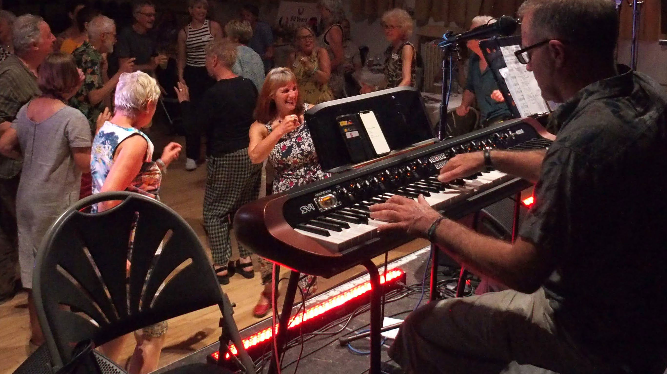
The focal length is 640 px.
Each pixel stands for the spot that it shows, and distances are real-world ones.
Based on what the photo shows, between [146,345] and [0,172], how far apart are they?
1530 millimetres

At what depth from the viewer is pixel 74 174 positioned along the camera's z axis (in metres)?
2.97

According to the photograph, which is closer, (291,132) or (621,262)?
(621,262)

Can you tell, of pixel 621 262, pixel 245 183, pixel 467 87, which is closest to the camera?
pixel 621 262

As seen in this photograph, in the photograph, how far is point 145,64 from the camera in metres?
5.96

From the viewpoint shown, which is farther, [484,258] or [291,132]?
[291,132]

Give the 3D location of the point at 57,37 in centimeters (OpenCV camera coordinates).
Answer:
(-216, -117, 498)

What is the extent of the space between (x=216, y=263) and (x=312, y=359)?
1.35m

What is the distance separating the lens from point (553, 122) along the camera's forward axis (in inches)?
66.9

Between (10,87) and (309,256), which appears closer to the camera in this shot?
(309,256)

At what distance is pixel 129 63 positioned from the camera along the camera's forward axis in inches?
195

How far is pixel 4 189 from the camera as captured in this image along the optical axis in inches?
139

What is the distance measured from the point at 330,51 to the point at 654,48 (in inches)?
118

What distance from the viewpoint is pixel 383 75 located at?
246 inches

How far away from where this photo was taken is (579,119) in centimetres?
148

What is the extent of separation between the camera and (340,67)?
645cm

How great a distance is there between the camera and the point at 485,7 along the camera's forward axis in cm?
691

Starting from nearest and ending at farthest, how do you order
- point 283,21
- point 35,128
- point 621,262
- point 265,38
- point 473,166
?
point 621,262 → point 473,166 → point 35,128 → point 265,38 → point 283,21

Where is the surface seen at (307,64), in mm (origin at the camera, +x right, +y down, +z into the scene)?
(-210, -975, 5062)

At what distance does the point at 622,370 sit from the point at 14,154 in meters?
2.89

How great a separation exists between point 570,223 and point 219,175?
9.28ft

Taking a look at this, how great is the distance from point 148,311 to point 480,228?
6.52 feet

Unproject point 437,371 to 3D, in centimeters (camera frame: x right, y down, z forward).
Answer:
(30, 54, 187)
